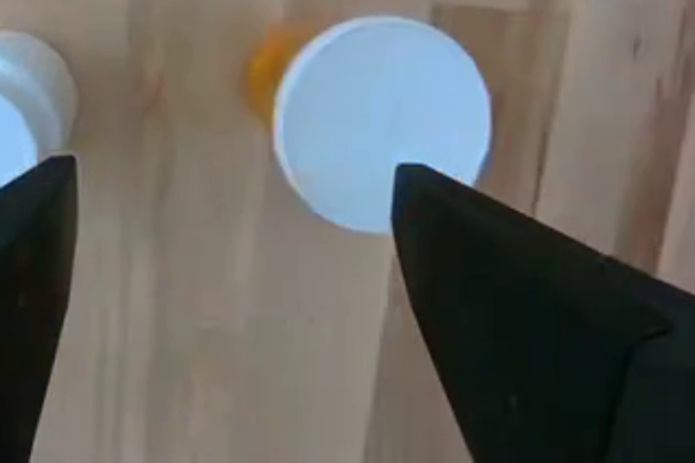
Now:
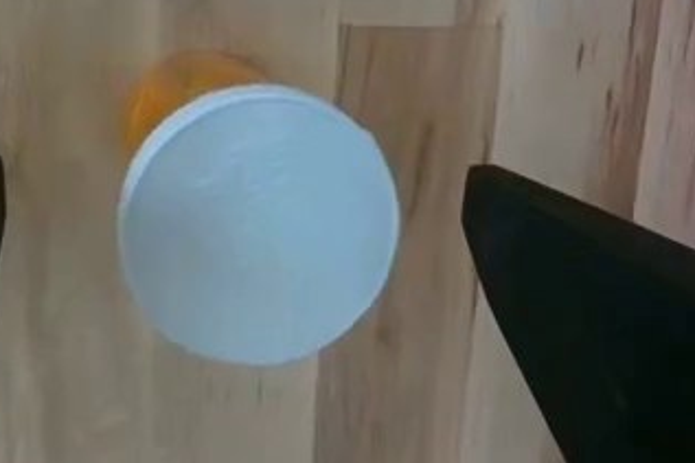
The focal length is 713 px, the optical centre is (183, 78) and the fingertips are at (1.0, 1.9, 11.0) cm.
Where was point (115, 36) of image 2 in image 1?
out of view
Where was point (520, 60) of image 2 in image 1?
[584, 46]
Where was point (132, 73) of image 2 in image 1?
[259, 27]
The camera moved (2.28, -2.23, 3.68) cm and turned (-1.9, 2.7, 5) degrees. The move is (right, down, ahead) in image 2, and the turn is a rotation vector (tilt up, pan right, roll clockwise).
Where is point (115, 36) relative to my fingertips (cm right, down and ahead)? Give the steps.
Same point in image 1: out of view, so can't triangulate
Depth by eye: about 16.8 cm
Right of the camera = (x - centre x) * depth / focal length = (115 - 183) * 16.8 / 713 = -1.6 cm
Down from the camera = (y - centre y) * depth / focal length = (36 - 78) * 16.8 / 713 = -1.0 cm
From the fingertips = (right, down, depth) - fingertips = (-1.6, -1.0, 16.8) - (1.0, 1.9, 11.0) = (-2.6, -2.9, 5.8) cm
Would closing now pinch that exact spot? no
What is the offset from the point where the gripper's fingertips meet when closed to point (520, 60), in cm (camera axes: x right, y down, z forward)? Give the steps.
Same point in image 1: (584, 46)
Lens distortion: small
Without the rotation = (584, 46) rotated by (1.9, -2.7, -5) degrees = (537, -9)
Shift in y = -9 - 60 = -69 px
Pixels from centre = -9 - 78 = -87 px
Depth = (focal length * move down - pixels from centre * move ahead) / shift = (713 * (-2.23) - (-87) * 3.68) / (-69) = (-1589.99 - (-320.16)) / (-69) = -1269.83 / (-69) = 18.4 cm
Right of the camera = (x - centre x) * depth / focal length = (520 - 183) * 18.4 / 713 = 8.7 cm
Down from the camera = (y - centre y) * depth / focal length = (60 - 78) * 18.4 / 713 = -0.5 cm
From the fingertips = (right, down, depth) - fingertips = (8.7, -0.5, 18.4) - (1.0, 1.9, 11.0) = (7.7, -2.4, 7.4) cm
Would closing now pinch that exact spot? no
